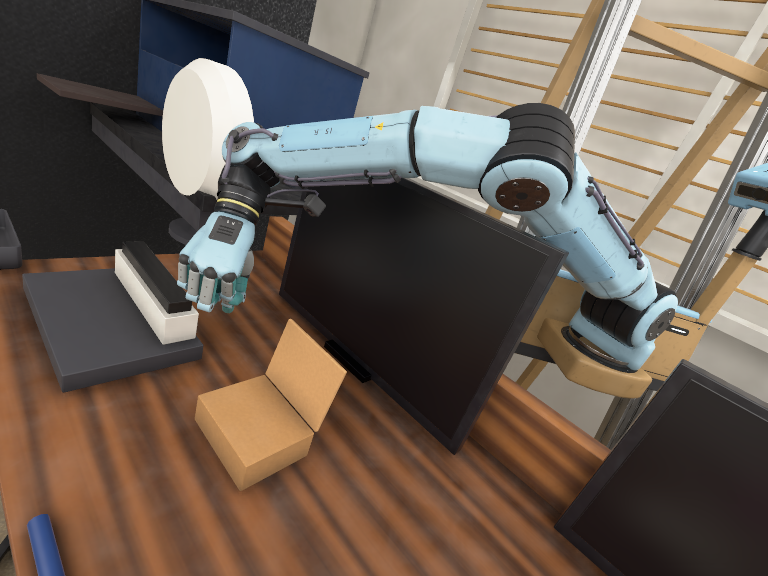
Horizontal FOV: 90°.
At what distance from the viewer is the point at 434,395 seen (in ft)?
2.039

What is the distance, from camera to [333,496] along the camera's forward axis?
0.490 m

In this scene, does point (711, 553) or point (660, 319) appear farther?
point (660, 319)

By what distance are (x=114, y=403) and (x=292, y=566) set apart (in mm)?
316

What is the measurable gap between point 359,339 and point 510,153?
437mm

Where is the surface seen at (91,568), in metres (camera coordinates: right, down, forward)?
(-0.269, 0.258, 0.352)

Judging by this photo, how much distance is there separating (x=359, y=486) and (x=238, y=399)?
0.663ft

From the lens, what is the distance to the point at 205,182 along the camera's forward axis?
2.828 feet

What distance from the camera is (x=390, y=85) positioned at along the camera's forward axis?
2.321 m

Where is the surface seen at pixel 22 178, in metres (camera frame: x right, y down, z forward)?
(-1.272, -0.385, 1.343)

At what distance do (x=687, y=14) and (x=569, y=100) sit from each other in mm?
1150

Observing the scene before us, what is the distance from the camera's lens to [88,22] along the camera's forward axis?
1266mm

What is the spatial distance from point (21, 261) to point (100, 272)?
0.132m

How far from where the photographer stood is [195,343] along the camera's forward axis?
0.617 m

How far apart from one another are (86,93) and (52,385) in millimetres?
1039

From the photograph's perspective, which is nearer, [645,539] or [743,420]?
[743,420]

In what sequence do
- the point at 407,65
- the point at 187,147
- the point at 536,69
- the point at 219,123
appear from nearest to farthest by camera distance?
the point at 219,123
the point at 187,147
the point at 536,69
the point at 407,65

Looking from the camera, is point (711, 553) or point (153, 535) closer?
point (153, 535)

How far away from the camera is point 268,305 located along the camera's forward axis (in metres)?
0.843

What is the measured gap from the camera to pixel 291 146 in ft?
1.628

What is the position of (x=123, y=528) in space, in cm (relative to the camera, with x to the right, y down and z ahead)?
(-26.4, 24.4, 38.7)

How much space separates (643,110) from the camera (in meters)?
1.419

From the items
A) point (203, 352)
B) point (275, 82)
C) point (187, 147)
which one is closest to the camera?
point (203, 352)
